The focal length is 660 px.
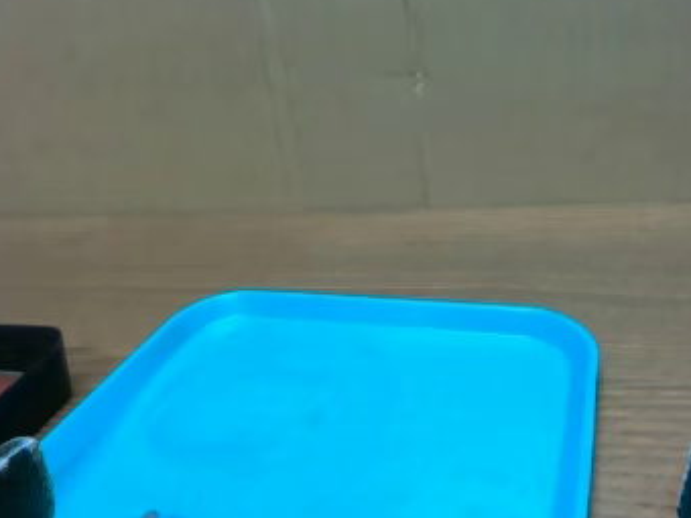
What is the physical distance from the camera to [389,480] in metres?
0.335

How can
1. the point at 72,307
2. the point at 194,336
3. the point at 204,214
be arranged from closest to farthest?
the point at 194,336 → the point at 72,307 → the point at 204,214

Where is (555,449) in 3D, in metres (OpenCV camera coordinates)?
(0.107, 0.096, 0.333)

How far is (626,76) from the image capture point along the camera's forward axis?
0.533 metres

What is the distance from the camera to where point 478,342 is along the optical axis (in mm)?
425

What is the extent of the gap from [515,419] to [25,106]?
668mm

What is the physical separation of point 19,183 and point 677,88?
29.10 inches

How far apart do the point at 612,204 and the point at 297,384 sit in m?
0.342

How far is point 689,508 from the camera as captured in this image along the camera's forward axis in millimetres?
93

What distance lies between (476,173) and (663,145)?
6.38 inches

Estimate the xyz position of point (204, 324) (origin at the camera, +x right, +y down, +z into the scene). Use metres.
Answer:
(-0.106, 0.049, 0.501)

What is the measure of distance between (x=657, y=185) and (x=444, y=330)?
263 millimetres

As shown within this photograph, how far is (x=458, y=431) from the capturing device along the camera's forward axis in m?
0.358

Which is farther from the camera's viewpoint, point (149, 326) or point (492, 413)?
point (149, 326)

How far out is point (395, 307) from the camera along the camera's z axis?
0.460 meters

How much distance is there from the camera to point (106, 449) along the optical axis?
0.395 metres

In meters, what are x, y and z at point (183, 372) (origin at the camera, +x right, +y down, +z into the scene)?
(-0.109, 0.077, 0.452)

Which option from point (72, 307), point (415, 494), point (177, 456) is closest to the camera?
point (415, 494)

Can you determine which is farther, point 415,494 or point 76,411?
point 76,411

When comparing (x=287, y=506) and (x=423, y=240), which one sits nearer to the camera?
(x=287, y=506)

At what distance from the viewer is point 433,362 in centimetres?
41.6

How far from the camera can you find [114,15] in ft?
2.195

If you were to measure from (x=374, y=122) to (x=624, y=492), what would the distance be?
0.412m
